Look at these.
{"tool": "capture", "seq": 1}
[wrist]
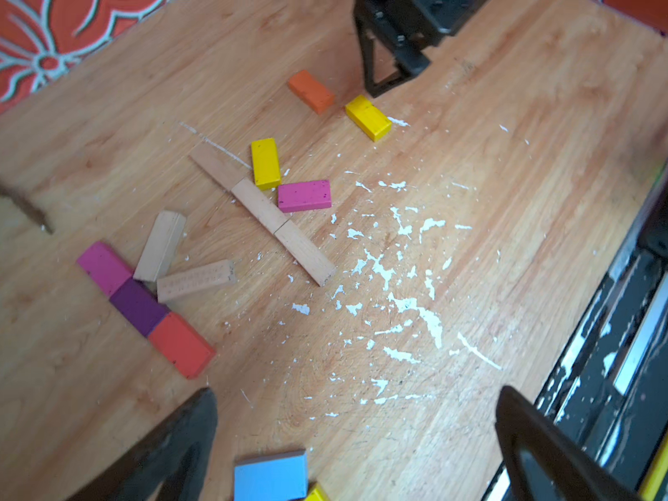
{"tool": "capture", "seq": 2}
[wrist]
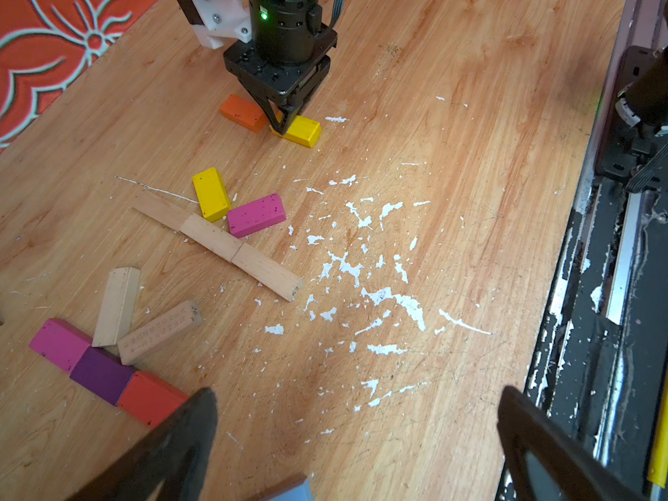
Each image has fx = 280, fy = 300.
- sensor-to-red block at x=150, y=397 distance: 27 centimeters.
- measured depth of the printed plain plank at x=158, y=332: 29 centimeters.
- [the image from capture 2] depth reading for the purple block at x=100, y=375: 29 centimeters.
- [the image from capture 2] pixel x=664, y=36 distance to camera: 34 centimeters.
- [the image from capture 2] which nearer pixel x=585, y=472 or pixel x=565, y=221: Pixel x=585, y=472.
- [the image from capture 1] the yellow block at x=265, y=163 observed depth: 34 centimeters.
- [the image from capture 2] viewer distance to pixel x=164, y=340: 29 centimeters.
